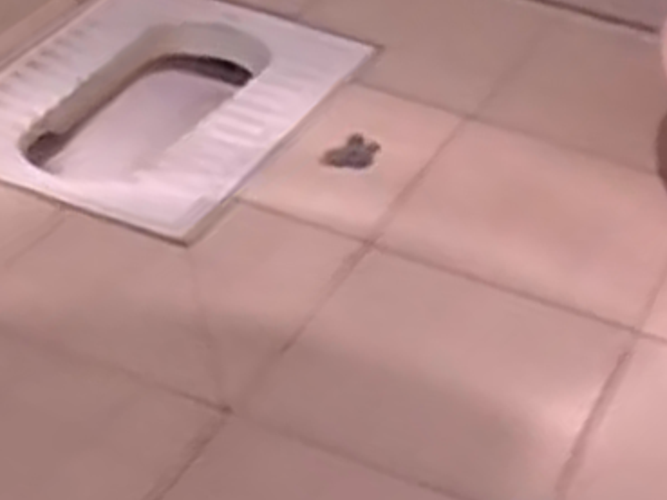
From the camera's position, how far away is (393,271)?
4.561 feet

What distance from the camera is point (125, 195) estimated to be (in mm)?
1516

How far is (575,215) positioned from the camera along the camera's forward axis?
59.19 inches

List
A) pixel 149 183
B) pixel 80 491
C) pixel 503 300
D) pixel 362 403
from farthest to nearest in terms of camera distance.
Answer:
1. pixel 149 183
2. pixel 503 300
3. pixel 362 403
4. pixel 80 491

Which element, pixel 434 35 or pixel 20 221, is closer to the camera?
pixel 20 221

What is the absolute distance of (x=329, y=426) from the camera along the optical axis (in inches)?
47.45

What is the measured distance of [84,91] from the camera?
1677mm

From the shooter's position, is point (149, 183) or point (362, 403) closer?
point (362, 403)

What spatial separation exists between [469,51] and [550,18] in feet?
0.406

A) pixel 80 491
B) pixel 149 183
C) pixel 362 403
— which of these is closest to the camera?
pixel 80 491

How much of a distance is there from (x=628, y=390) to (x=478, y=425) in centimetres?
15.1

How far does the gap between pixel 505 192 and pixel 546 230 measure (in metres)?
0.069

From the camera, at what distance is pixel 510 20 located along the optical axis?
1.799 metres

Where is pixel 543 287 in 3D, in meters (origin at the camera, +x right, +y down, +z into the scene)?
(0.223, 0.040, 1.430)

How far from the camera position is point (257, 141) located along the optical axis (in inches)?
61.22

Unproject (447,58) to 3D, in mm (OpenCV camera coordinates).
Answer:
(150, -252, 1786)

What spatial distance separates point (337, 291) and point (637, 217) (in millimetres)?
385

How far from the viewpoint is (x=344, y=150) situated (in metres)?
1.548

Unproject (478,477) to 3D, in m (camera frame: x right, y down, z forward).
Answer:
(0.124, 0.196, 1.156)

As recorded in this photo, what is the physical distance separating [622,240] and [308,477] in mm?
523

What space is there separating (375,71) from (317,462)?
74.6 cm

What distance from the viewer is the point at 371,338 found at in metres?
1.282

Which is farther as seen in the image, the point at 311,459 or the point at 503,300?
the point at 503,300
